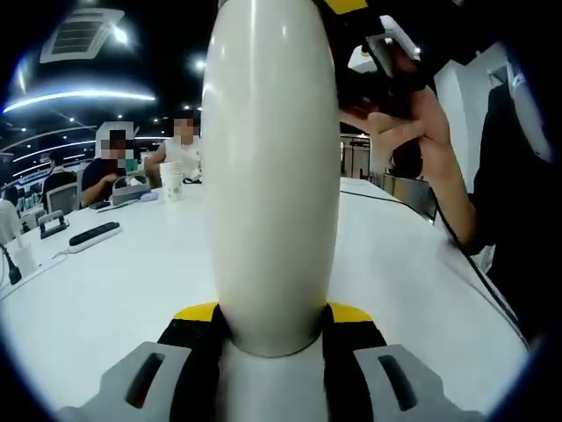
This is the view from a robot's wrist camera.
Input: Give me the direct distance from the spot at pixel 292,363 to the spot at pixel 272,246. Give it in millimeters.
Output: The distance is about 81 mm.
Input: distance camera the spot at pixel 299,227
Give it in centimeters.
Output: Maybe 6.5 cm.
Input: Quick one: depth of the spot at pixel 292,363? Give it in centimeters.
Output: The depth is 8.6 cm.
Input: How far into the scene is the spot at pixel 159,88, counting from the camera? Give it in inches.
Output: I'd say 108.7 in.
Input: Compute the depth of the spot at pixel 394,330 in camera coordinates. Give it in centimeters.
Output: 9.9 cm from the camera.
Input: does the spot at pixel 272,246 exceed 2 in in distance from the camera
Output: Yes
